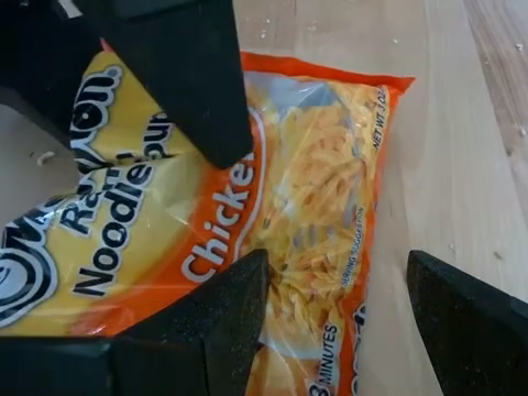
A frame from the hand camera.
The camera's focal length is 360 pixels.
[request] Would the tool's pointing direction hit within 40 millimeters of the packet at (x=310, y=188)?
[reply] Yes.
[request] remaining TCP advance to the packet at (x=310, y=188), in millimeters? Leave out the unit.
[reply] 18
